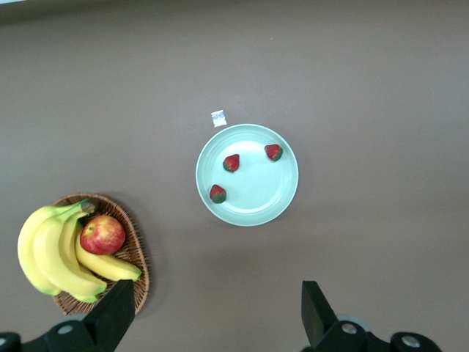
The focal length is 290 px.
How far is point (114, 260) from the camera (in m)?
0.555
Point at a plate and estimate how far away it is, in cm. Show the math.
Location: (247, 213)
Endpoints: (195, 175), (298, 175)
Size in pixels = 298 - 195 = 103 px
Actual size ≈ 19.9 cm
Distance from the camera = focal length · actual size / size in pixels = 290 · 19.9 / 103 = 56.0 cm
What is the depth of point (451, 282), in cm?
56.9
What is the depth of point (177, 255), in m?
0.584
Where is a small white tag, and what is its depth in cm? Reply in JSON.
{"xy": [219, 118], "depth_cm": 56.4}
